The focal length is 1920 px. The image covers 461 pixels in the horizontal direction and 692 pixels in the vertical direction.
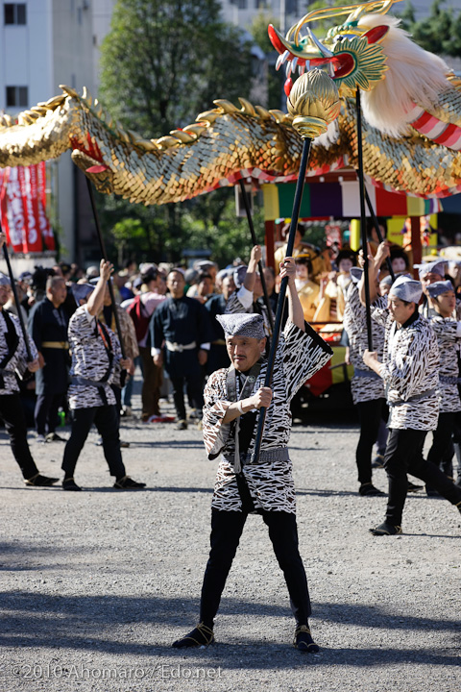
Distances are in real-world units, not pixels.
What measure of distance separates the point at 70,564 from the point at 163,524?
6.51 feet

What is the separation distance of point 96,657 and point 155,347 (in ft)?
48.0

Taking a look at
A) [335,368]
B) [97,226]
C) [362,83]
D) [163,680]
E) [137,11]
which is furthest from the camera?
[137,11]

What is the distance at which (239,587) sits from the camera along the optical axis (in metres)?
11.0

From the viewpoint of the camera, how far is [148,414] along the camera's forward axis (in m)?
24.9

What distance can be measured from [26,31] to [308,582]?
70525 millimetres

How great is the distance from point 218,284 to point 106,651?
18.8 meters

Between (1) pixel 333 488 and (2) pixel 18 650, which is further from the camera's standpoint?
(1) pixel 333 488

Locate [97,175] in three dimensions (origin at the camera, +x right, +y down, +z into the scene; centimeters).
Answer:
(-103, -131, 1480)

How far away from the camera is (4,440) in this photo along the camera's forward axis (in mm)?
22187

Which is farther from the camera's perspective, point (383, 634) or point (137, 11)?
point (137, 11)

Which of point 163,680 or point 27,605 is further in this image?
point 27,605

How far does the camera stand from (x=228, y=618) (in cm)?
1003

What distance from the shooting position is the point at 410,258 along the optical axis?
81.5ft

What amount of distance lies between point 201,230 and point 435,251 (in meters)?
36.3

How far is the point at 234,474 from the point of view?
9.17 m

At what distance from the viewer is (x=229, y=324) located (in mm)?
9086

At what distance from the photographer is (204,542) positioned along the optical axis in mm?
13016

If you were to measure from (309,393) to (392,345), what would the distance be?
10603 millimetres

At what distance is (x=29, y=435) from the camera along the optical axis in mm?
22828

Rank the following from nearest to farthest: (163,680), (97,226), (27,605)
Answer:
1. (163,680)
2. (27,605)
3. (97,226)

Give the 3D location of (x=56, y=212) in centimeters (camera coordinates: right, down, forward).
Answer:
(-651, -497, 7169)

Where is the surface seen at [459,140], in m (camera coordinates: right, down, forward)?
(1.85, -1.65, 15.49)
